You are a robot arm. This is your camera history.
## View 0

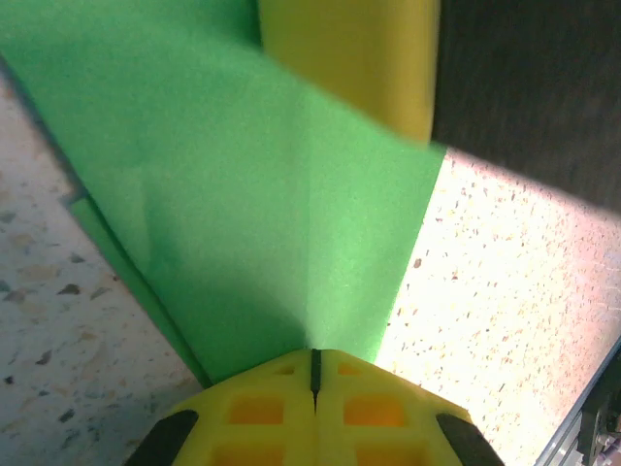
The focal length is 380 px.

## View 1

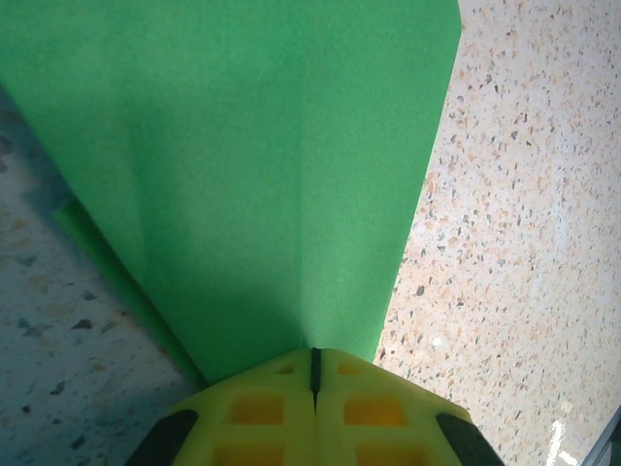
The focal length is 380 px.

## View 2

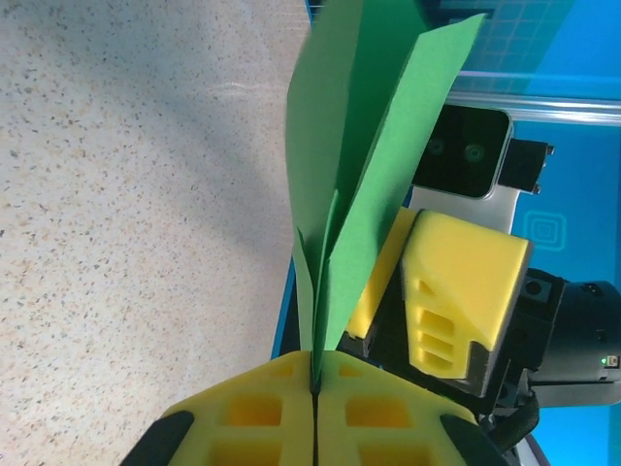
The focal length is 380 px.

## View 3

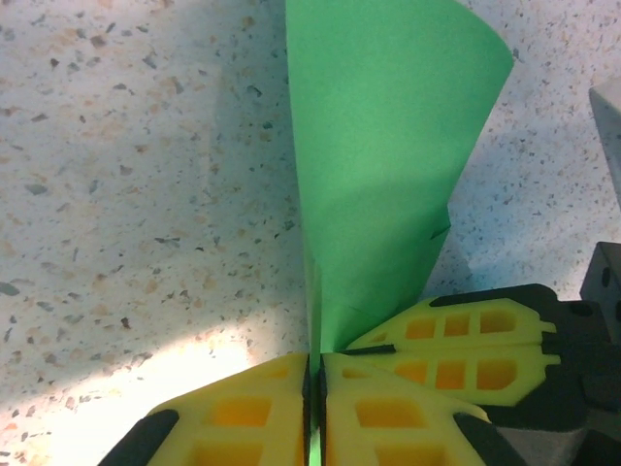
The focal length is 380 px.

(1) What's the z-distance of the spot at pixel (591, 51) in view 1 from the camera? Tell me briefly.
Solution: The camera is 16.8 cm from the spot at pixel (591, 51) in view 1.
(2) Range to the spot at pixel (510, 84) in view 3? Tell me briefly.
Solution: Roughly 15.2 cm from the viewpoint.
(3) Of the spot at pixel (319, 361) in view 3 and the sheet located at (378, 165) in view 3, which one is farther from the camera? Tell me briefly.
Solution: That would be the sheet located at (378, 165) in view 3.
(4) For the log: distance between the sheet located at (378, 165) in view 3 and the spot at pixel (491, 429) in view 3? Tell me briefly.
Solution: Roughly 8.4 cm.
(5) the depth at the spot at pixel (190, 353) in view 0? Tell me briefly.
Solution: Approximately 7.4 cm.
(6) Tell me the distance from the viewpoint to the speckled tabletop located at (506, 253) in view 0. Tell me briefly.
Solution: I'd say 15.6 cm.
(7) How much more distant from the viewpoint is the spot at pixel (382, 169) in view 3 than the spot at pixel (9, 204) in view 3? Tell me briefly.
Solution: 3.1 cm, approximately.
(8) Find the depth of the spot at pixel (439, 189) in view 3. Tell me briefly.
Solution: Roughly 13.7 cm from the viewpoint.
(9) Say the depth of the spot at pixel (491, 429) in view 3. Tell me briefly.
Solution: The spot at pixel (491, 429) in view 3 sits about 5.9 cm away.
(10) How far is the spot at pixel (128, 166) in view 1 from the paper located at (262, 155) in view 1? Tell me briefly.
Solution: Close to 2.6 cm.
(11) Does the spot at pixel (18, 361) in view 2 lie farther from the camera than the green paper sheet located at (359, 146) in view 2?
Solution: yes
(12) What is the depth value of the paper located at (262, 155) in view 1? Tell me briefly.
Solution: It's 7.8 cm away.
